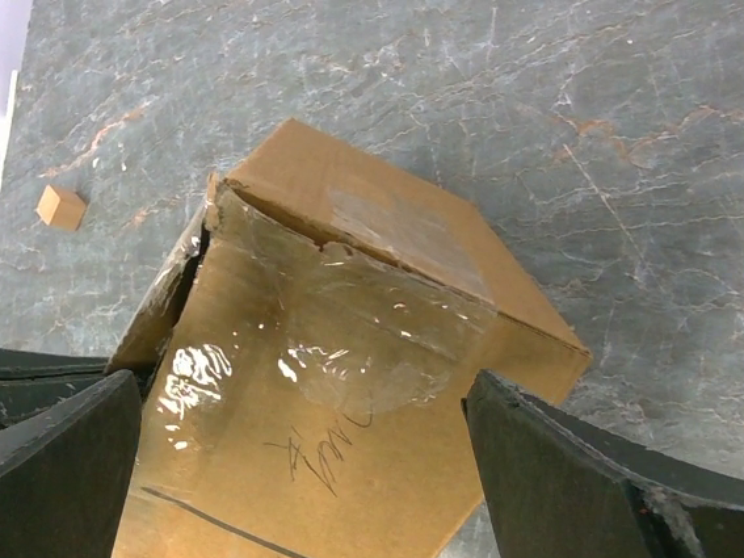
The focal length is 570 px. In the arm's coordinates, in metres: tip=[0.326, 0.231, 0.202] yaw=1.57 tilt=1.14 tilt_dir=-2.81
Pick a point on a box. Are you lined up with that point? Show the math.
Box: pixel (341, 294)
Where the gripper would land, going straight down: (337, 382)
Offset right in the picture ≈ 0.007 m
Offset up in the picture ≈ 0.023 m
Picture right, in the arm's axes = (cos(yaw), sin(yaw)) = (cos(1.57), sin(1.57)) = (0.001, 1.000)
Picture up, in the arm's axes = (-sin(yaw), cos(yaw)) = (-1.000, 0.001)
Move = offset right · picture right + offset up · picture up = 0.007 · (0.001, 1.000) + 0.023 · (-1.000, 0.001) = (-0.023, 0.007) m
Goal = tip + move = (0.326, 0.231) + (-0.023, 0.007) = (0.303, 0.238) m
Length of the move = √((-0.023)² + 0.007²) = 0.024 m
Lined up (within 0.02 m)? 0.024 ≥ 0.02, so no
